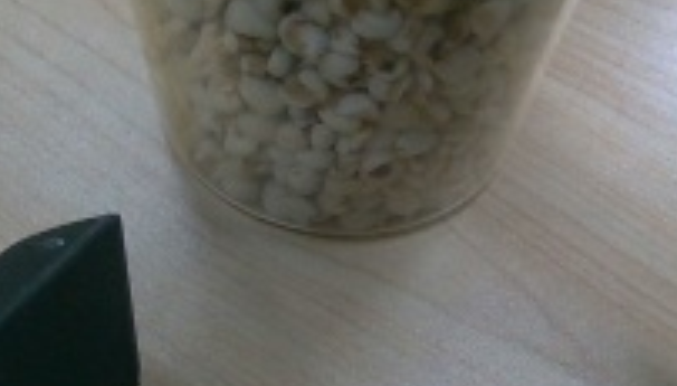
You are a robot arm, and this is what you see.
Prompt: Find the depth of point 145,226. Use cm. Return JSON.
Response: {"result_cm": 14.5}

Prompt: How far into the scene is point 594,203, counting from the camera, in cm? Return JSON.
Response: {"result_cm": 15.2}

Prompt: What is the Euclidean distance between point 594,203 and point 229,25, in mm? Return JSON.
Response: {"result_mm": 88}

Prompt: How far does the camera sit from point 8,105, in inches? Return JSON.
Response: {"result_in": 6.3}

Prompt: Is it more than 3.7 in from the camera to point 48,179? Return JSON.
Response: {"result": true}

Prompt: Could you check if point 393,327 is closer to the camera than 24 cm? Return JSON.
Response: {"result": true}

